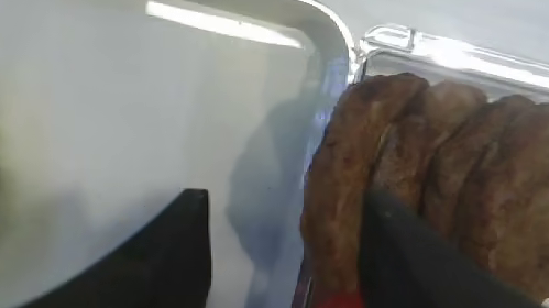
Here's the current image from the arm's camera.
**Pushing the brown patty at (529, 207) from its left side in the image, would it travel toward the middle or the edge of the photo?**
The edge

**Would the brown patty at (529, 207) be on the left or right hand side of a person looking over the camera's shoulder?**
Right

